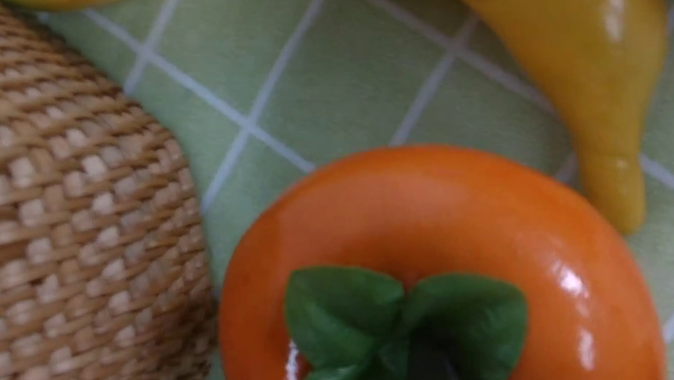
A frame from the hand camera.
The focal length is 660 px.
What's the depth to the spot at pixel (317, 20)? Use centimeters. 17.7 centimeters
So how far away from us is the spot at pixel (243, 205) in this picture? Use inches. 7.2 inches
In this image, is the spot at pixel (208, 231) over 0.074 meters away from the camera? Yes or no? yes
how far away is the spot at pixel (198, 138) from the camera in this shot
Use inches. 7.4 inches
